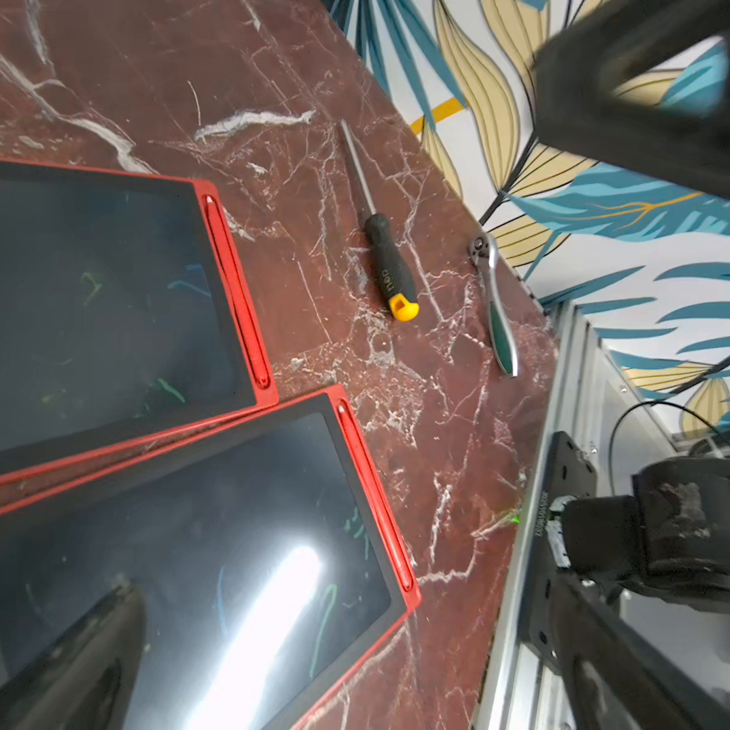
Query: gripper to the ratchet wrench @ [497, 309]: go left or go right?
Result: right
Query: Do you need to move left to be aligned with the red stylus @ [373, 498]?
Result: no
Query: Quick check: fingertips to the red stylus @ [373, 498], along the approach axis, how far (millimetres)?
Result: 140 millimetres
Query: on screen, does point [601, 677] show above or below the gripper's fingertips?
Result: below
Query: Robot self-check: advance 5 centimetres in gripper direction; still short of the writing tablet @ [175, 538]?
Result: yes
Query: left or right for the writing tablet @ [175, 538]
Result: left
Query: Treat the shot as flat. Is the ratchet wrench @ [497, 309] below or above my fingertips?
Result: above
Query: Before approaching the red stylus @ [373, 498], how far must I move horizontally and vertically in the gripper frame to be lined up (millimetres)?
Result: right by 18 millimetres / down by 108 millimetres
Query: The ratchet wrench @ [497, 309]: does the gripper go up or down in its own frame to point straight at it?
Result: down
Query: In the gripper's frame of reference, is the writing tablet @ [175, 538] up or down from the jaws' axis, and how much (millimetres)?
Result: down by 70 millimetres
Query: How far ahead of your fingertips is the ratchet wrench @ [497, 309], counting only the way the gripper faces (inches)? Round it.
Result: 13 inches
